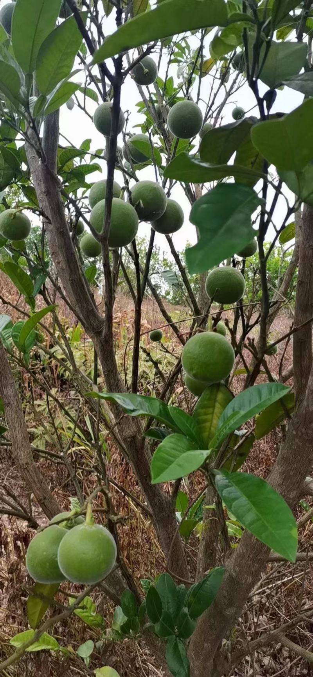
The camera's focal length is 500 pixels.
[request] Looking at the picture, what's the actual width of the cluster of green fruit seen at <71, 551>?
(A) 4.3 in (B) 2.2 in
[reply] A
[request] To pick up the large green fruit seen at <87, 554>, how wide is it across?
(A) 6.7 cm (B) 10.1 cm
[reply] A
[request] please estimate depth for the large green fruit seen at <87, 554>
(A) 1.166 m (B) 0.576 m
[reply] B
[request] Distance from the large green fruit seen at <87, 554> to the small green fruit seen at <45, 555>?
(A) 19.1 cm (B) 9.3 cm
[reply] B
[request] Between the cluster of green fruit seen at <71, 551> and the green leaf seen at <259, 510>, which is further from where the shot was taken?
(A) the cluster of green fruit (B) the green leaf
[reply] A
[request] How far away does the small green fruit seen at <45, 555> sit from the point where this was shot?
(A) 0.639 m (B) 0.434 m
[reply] A
